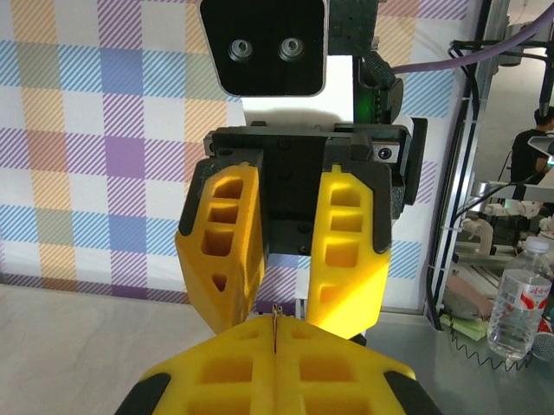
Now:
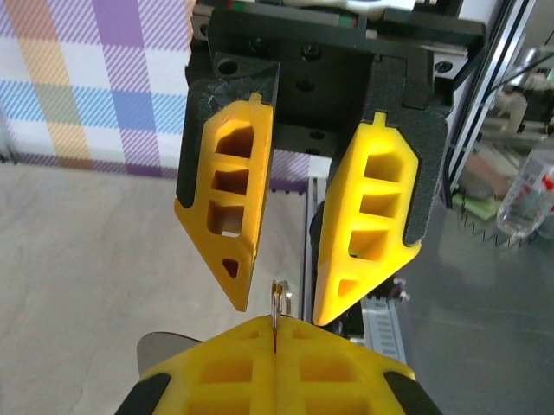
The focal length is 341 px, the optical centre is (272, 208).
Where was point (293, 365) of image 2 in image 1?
on the gripper
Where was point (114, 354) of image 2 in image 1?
out of view
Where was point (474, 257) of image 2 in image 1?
[473, 382]
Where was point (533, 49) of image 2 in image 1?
[484, 183]
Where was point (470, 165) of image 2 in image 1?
[452, 285]
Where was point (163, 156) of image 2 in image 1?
[150, 277]
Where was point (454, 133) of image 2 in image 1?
[430, 254]
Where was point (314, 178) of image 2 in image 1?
[301, 300]
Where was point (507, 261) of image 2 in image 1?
[509, 387]
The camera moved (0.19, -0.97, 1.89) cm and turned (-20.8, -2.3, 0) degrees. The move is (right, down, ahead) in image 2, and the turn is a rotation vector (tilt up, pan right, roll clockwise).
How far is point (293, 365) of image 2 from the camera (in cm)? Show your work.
Same point in image 1: it moves with the camera, so can't triangulate
Estimated depth ≈ 6.7 cm
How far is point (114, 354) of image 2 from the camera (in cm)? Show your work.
Same point in image 1: out of view, so can't triangulate
Estimated depth ≈ 41.2 cm
